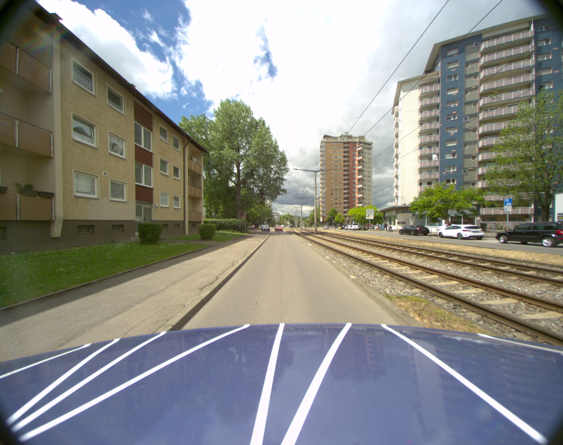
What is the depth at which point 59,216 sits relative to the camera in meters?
8.76

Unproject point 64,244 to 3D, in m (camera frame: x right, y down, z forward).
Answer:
(-10.17, 0.92, 9.20)

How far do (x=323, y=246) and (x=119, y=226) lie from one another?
13.2 metres

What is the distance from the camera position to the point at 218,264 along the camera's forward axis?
7.68 m

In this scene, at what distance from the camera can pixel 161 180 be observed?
1622cm

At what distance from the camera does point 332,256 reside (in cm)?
1006

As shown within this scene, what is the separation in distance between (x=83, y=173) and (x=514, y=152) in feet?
170

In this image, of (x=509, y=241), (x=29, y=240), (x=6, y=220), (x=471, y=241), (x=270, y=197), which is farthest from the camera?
(x=270, y=197)

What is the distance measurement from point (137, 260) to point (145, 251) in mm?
2224

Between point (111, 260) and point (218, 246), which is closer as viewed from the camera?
point (111, 260)

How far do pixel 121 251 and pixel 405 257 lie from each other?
1371cm

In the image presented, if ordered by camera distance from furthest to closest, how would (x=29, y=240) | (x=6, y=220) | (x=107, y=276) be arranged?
(x=29, y=240) > (x=6, y=220) > (x=107, y=276)

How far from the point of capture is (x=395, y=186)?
5483 centimetres

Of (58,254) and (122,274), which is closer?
(122,274)

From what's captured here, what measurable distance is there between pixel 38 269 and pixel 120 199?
7.89 meters

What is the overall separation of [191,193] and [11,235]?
45.5ft

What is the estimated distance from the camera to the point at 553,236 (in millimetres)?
12639

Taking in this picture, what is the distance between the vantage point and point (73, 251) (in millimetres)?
8919

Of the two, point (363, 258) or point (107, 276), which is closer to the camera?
point (107, 276)

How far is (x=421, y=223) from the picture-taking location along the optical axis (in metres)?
36.2

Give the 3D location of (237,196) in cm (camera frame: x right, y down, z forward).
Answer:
(-754, -478, 3299)

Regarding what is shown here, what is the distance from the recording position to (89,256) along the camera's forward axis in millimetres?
7963

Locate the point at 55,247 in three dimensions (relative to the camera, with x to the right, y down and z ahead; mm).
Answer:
(-10157, 1032, 8851)
